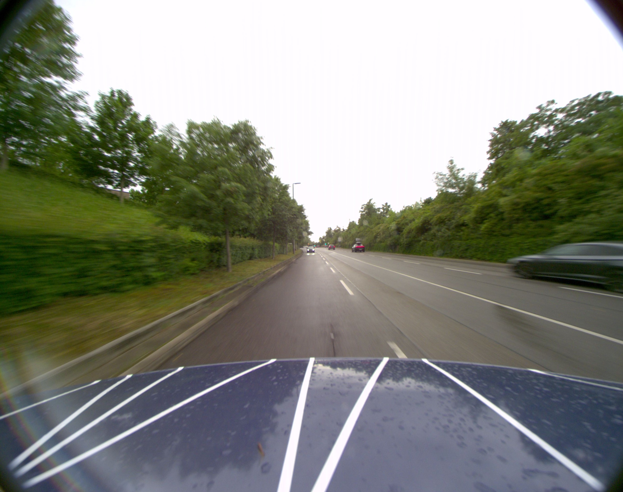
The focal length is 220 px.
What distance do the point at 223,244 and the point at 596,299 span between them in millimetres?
12608

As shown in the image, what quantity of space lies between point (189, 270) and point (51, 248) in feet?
14.0

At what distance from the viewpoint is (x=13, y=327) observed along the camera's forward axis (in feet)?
10.3

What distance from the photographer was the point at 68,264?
3.76m

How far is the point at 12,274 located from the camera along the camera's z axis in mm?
3068

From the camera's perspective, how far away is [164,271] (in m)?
6.08

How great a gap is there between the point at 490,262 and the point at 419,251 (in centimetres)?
964

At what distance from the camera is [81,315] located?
12.5 feet

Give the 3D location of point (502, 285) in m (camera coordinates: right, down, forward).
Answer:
(7.14, 1.38, 8.24)

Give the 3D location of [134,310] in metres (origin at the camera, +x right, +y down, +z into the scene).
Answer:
(-3.64, 1.26, 4.47)

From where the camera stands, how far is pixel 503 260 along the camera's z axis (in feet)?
43.2

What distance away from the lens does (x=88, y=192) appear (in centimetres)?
1561

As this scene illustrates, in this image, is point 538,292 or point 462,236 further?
point 462,236

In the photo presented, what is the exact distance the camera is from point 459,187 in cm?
2028

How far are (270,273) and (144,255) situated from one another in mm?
7088

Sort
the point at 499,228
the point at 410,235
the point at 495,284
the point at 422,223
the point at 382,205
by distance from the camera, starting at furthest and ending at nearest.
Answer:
the point at 382,205 → the point at 410,235 → the point at 422,223 → the point at 499,228 → the point at 495,284

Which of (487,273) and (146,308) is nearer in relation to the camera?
(146,308)

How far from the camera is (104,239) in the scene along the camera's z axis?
4.47 metres

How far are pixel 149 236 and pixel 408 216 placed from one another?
31146mm

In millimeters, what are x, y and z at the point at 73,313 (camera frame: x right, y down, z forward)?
(-4166, 1140, 3811)

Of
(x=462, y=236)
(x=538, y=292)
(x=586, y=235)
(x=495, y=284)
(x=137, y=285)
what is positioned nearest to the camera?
(x=137, y=285)

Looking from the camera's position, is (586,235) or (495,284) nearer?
(495,284)

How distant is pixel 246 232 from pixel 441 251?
70.1 ft
